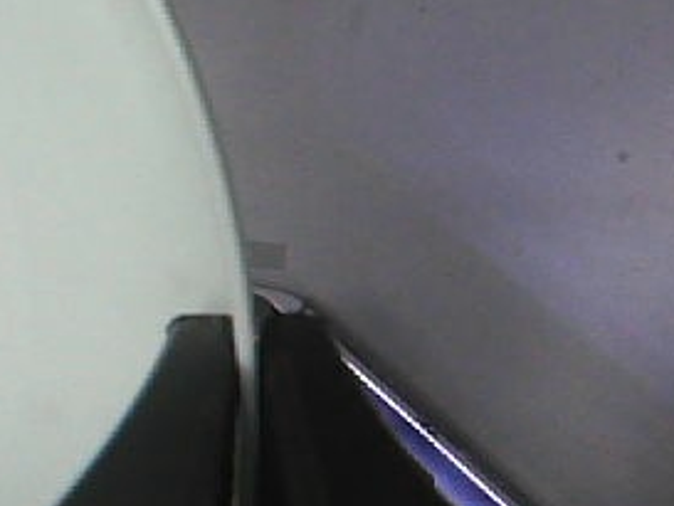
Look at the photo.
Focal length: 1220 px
Operator: What's the straight distance from the point at [667, 171] over to the point at [480, 3]?
A) 0.115 m B) 0.402 m C) 0.215 m D) 0.062 m
Robot: C)
Operator: What's the straight distance from the point at [657, 356] over to the point at [114, 344]?
A) 0.296 m B) 0.539 m C) 0.982 m D) 1.789 m
Robot: C)
Operator: What's the straight distance from the point at [25, 82] over to the point at [139, 203]?
Robot: 0.020 m
Operator: Give me the range from the camera to the point at [70, 35].
A) 0.137 m B) 0.072 m
Robot: A)
Operator: Would you say the point at [480, 3] or the point at [139, 203] is farther from the camera?
A) the point at [139, 203] B) the point at [480, 3]
Robot: B)
